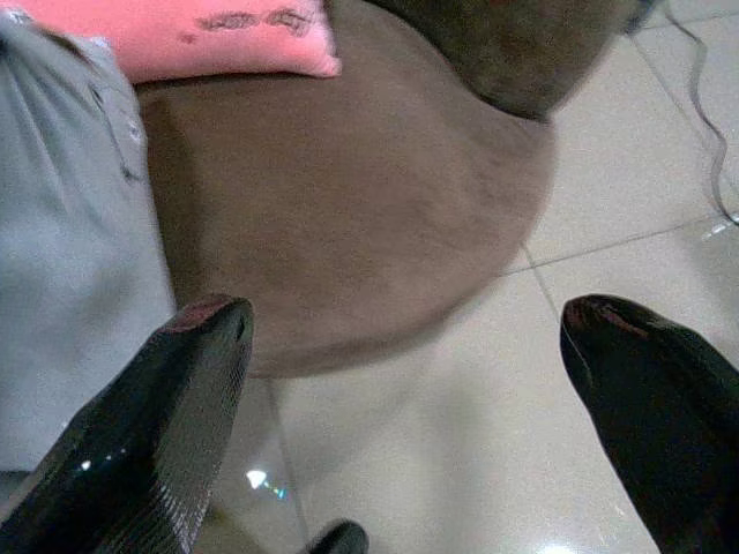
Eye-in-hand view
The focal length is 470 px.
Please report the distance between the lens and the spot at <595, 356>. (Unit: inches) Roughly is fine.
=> About 4 inches
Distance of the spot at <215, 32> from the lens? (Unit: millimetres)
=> About 472 millimetres
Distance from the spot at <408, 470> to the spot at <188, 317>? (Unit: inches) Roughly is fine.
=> About 30 inches
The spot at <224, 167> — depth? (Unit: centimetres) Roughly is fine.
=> About 48 centimetres
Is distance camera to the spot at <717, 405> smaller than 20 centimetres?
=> Yes
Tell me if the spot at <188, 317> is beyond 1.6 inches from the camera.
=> Yes
